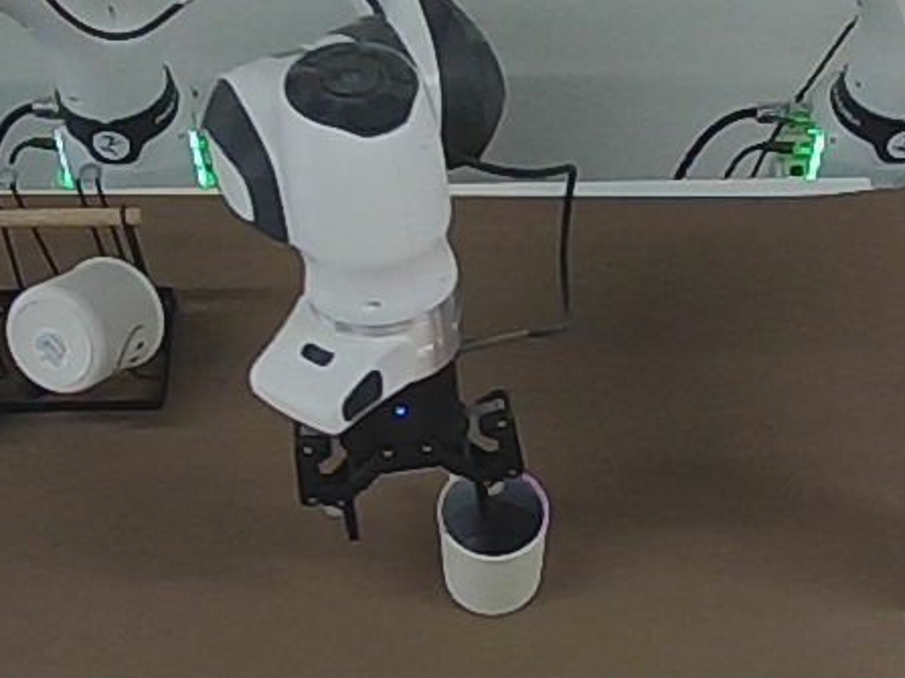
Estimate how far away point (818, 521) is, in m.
1.032
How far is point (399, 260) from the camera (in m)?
0.660
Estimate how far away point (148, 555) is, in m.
0.998
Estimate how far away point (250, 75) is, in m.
0.673
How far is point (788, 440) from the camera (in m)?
1.081
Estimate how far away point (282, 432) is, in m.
1.073
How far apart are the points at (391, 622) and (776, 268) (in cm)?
52.1
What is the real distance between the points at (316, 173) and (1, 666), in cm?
53.2
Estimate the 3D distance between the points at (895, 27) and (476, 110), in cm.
64.4
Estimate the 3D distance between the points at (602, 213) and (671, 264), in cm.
9.4
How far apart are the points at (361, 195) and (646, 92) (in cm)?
140.4
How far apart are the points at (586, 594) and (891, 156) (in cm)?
63.8
